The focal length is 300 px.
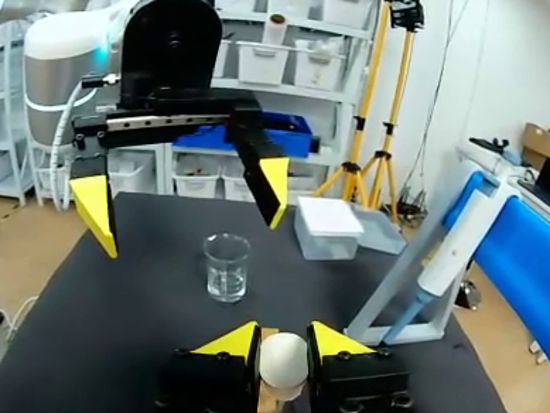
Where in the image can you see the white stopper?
(283, 364)

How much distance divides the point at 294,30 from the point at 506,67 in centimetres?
211.6

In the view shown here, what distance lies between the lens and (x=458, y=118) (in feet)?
7.430

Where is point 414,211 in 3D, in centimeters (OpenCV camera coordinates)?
(127.7, 3.7, 252.1)

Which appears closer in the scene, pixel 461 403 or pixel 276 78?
pixel 461 403

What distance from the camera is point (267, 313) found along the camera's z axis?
413 millimetres

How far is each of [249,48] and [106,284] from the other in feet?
4.700

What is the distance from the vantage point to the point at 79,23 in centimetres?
23.2

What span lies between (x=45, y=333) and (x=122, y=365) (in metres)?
0.136

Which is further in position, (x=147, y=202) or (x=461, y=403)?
(x=147, y=202)

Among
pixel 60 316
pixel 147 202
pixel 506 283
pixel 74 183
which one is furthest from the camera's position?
pixel 147 202

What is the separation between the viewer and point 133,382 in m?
0.278

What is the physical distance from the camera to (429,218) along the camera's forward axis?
0.947 feet

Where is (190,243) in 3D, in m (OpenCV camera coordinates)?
(-0.160, 0.069, 0.543)

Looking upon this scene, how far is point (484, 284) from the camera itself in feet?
5.641

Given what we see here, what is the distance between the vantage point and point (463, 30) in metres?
1.885

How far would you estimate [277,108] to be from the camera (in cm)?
222.3

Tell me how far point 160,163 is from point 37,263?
41.19 inches
